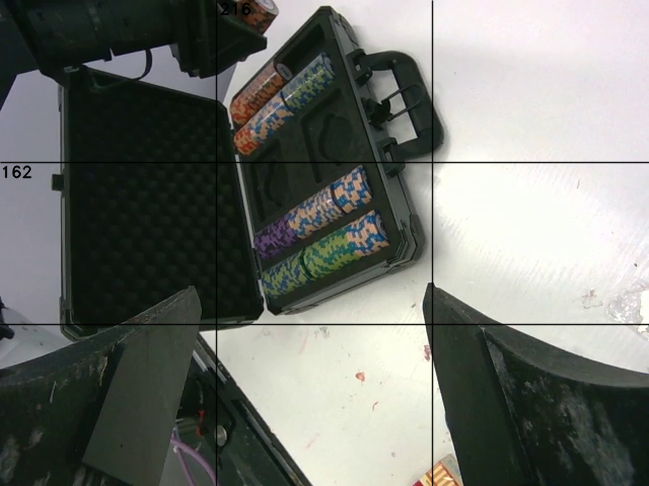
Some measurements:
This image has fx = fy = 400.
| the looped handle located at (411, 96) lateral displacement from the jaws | 9.7 cm to the right |
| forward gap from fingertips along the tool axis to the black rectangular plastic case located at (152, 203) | 27.0 cm |
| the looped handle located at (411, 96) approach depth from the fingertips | 31.0 cm |
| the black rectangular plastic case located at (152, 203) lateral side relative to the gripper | left |
